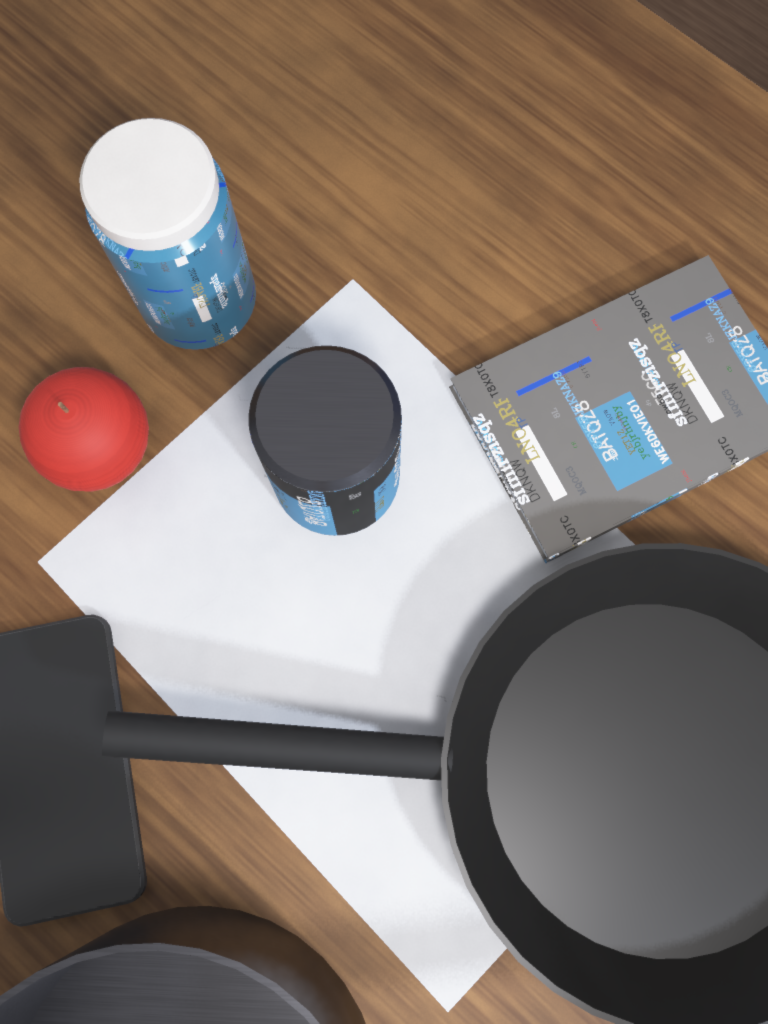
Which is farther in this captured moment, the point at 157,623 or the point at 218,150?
the point at 218,150

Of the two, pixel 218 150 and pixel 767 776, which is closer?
pixel 767 776

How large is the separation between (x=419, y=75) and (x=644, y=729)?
43.2 centimetres

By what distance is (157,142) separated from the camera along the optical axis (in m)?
0.47

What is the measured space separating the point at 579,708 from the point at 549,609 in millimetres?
59

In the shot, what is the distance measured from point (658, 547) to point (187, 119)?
0.40 m

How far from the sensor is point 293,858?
1.722 feet

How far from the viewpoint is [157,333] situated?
580mm

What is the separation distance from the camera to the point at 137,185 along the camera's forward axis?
467mm

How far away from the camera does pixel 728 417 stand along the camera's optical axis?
0.56 m

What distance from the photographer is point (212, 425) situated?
1.906 feet

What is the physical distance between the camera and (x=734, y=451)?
560mm

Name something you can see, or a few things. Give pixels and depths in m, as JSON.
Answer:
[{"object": "jar", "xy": [169, 231], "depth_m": 0.463}, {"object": "phone", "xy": [63, 776], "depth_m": 0.527}]

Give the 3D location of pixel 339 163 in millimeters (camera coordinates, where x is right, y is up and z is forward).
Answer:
(-28, 222, 621)

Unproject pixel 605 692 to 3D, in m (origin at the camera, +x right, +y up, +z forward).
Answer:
(0.122, -0.100, 0.540)

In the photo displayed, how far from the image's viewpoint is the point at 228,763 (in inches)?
18.88

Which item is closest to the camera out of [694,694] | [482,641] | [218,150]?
[482,641]

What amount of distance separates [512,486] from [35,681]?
0.942ft
